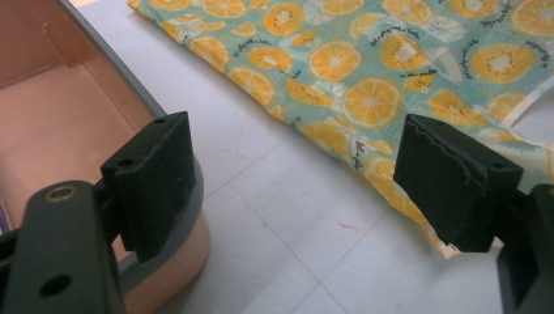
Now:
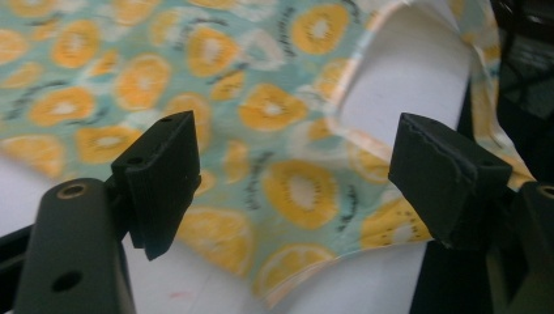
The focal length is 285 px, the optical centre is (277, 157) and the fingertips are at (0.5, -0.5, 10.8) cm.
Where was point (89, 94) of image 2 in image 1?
[288, 57]
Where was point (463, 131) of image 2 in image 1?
out of view
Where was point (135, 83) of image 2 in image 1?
[327, 60]
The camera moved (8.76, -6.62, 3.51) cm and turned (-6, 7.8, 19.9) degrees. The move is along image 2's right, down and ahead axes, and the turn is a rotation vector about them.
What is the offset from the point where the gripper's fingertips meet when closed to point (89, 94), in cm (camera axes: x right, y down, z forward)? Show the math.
Same point in image 1: (288, 57)
Lens distortion: small
With the camera's turn undone = (288, 57) rotated by (6, -7.8, -19.9) degrees = (207, 30)
Parallax in x = 207 - 89 = 118 px
Pixels from centre = 207 - 277 = -70 px
Depth = (focal length * move right - pixels from centre * move ahead) / parallax = (285 * 8.76 - (-70) * 3.51) / 118 = (2496.6 - (-245.7)) / 118 = 2742.3 / 118 = 23.2 cm
Right of the camera = (x - centre x) * depth / focal length = (89 - 277) * 23.2 / 285 = -15.3 cm
Down from the camera = (y - centre y) * depth / focal length = (94 - 157) * 23.2 / 285 = -5.1 cm
Offset = (right, down, depth) - fingertips = (-15.3, -5.1, 23.2) - (0.5, -0.5, 10.8) = (-15.8, -4.6, 12.4) cm
Between the fingers? no
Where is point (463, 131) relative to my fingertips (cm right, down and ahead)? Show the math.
Same point in image 1: out of view, so can't triangulate
Depth: about 20.6 cm
Right of the camera: about 13.6 cm
Down from the camera: about -1.9 cm
Offset = (right, down, depth) - fingertips = (13.6, -1.9, 20.6) - (0.5, -0.5, 10.8) = (13.1, -1.4, 9.8) cm
Between the fingers? no
